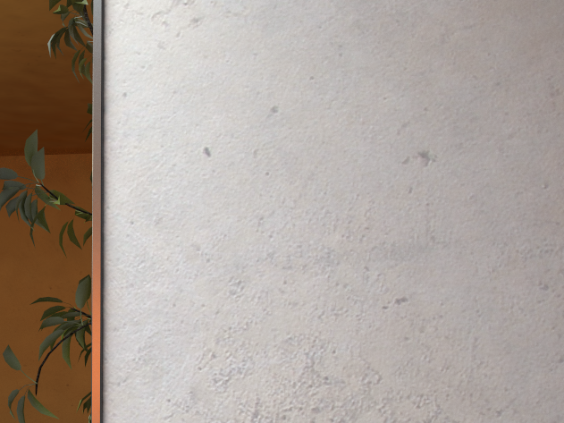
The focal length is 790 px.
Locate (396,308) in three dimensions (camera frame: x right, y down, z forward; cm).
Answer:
(22, 19, 152)

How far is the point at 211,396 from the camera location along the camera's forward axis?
5.03 ft

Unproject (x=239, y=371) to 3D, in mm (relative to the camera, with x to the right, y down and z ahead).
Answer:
(-82, 313, 1534)

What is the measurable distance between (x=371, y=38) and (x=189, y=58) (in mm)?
369

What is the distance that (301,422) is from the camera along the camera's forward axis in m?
1.51

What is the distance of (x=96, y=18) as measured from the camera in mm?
1648

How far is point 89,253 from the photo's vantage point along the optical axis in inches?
294

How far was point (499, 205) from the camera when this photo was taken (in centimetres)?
153

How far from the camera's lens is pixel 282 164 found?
5.19 feet

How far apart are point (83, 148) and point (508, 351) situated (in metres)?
6.39

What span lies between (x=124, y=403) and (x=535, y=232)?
87 centimetres

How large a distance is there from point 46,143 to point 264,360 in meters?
6.07

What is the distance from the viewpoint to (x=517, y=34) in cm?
157

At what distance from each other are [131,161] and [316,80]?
405mm

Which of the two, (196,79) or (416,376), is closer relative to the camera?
(416,376)

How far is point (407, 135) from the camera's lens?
156 cm

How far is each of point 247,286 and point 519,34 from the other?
0.73 m

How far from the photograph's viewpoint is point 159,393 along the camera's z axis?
154cm

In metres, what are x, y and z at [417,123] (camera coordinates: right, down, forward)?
(0.27, -0.17, 1.57)

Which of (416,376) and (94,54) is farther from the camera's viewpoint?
(94,54)
